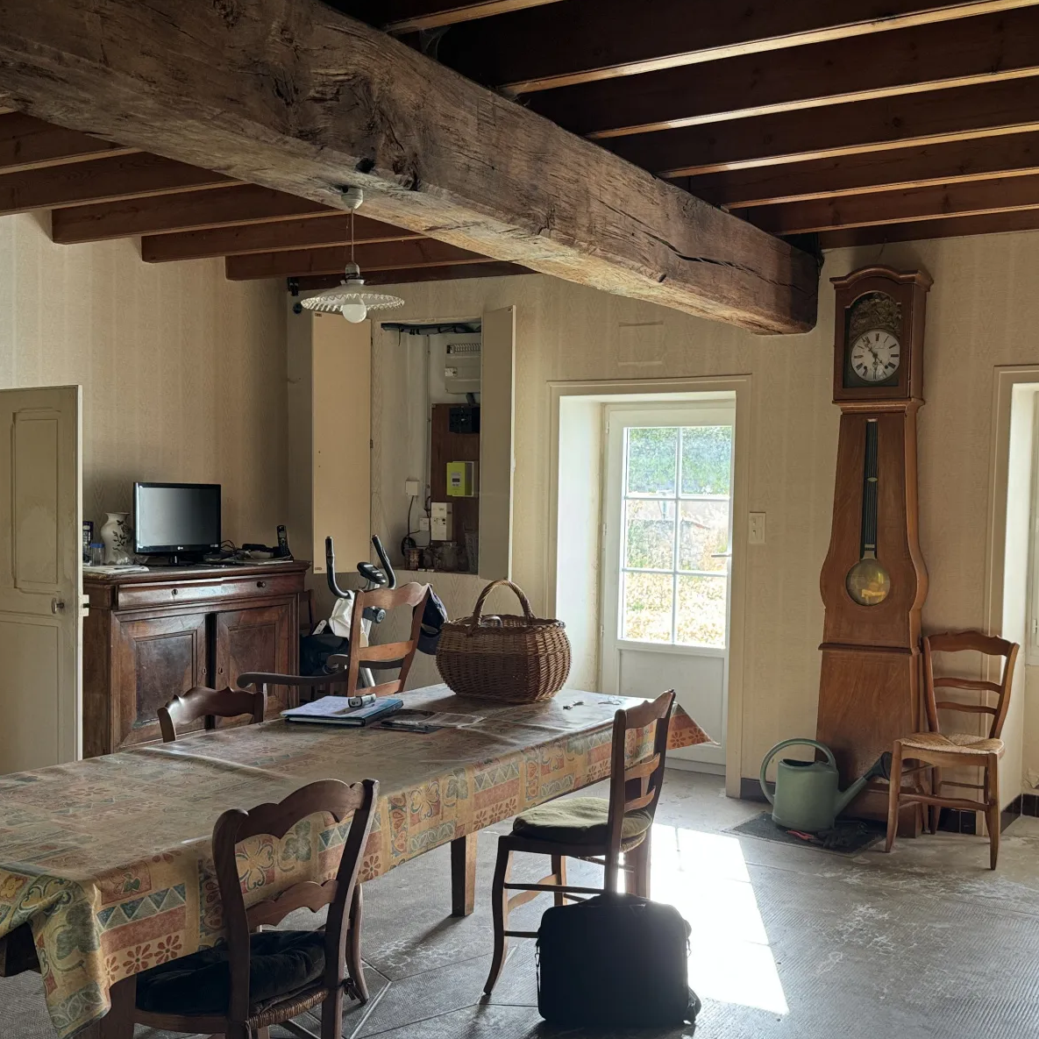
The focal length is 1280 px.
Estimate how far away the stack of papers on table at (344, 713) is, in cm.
386.1
